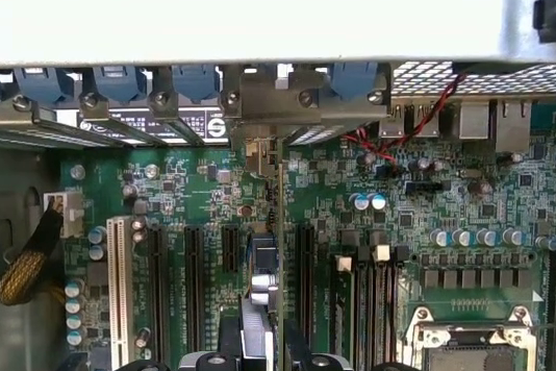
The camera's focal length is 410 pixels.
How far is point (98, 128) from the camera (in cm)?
15.4
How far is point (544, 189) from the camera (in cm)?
22.6
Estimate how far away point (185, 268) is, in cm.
22.7
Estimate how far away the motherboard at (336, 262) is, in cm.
23.2
